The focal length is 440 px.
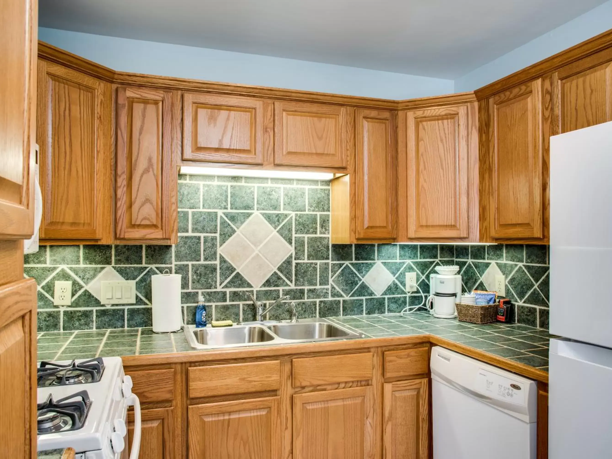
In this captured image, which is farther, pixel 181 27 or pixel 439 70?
pixel 439 70

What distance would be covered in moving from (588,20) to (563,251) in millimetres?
1437

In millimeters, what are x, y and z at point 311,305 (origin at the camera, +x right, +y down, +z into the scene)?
(37, 477, 2784)

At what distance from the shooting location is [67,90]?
6.56ft

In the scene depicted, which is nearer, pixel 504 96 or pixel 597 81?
pixel 597 81

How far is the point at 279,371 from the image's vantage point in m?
2.11

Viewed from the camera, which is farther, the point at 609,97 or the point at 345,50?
the point at 345,50

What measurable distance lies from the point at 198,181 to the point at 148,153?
0.39 metres

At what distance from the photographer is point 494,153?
2399 millimetres

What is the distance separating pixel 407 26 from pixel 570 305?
5.37 feet

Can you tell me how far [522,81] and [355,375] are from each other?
1.69 metres

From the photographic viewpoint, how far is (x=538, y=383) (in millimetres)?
1714

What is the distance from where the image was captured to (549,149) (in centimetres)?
203

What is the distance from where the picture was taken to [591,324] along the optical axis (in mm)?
1414

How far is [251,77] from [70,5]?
100cm

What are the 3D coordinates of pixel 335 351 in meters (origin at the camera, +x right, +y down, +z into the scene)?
(0.15, 0.61, 2.21)

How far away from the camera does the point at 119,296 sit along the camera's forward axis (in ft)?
7.93

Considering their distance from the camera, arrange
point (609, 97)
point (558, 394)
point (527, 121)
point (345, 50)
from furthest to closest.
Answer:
point (345, 50), point (527, 121), point (609, 97), point (558, 394)

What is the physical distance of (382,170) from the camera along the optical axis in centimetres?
263

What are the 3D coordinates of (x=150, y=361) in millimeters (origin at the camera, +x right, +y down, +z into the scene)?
(-680, 577, 1920)

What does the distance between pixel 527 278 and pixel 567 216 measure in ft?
3.69

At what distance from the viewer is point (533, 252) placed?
8.07 feet

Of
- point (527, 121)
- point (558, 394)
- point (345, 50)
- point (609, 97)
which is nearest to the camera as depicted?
point (558, 394)
